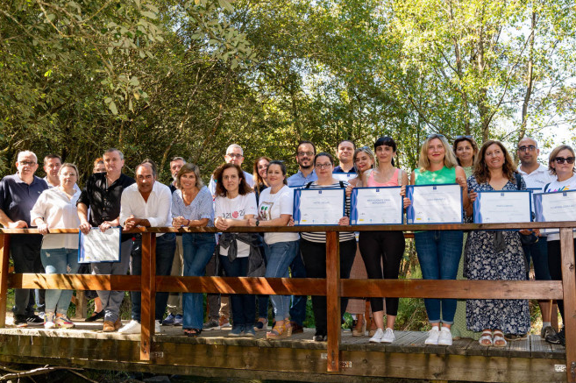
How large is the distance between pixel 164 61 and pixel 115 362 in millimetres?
7705

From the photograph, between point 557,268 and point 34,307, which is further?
point 34,307

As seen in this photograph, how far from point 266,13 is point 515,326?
41.0ft

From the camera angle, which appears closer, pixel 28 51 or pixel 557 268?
pixel 557 268

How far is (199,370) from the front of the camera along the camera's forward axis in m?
6.00

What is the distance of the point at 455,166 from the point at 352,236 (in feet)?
4.00

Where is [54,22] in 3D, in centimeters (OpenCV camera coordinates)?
(-312, -226, 774)

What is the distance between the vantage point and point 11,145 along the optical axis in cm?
1185

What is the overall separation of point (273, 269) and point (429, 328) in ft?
17.4

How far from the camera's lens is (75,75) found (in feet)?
35.4

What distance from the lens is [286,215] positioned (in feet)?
19.0

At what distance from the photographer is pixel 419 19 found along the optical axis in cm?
1545

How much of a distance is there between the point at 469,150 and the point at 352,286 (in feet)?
6.33

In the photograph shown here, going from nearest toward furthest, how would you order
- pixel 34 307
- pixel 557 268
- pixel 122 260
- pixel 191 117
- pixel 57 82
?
pixel 557 268
pixel 122 260
pixel 34 307
pixel 57 82
pixel 191 117

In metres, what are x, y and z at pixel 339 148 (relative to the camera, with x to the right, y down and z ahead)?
(0.61, -0.51, 6.69)

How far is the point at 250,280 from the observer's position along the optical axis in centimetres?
569

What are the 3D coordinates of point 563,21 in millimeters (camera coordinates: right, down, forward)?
(7250, -4479, 14794)

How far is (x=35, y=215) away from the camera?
6.78 meters

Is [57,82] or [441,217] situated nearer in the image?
[441,217]

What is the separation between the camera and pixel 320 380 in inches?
219

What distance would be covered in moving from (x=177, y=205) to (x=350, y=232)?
1.98 meters

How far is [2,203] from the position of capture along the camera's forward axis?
694cm

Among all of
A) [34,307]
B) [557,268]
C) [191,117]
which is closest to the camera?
[557,268]
